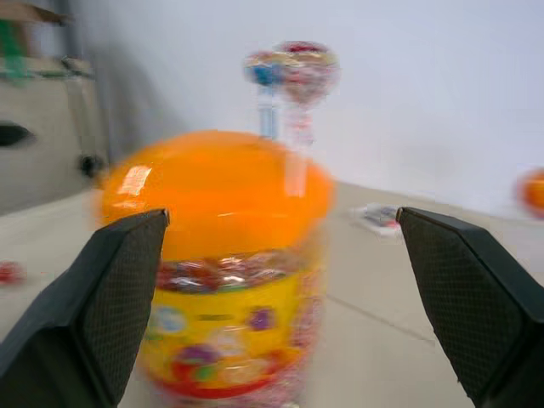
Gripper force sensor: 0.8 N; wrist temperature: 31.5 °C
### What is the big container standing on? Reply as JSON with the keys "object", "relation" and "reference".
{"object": "big container", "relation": "on", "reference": "pale flat surface"}

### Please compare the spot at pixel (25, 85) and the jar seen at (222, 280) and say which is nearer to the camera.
jar seen at (222, 280)

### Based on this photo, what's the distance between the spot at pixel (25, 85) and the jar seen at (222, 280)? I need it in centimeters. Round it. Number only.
99

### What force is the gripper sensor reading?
The gripper force sensor reads 0.8 N.

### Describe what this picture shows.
A blurry, colourful jar with a rounded orange lid stands between two dark gripper fingers, with what look like lollipops above it and a pale wall behind.

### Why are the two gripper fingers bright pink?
The gripper fingers are black, not pink.

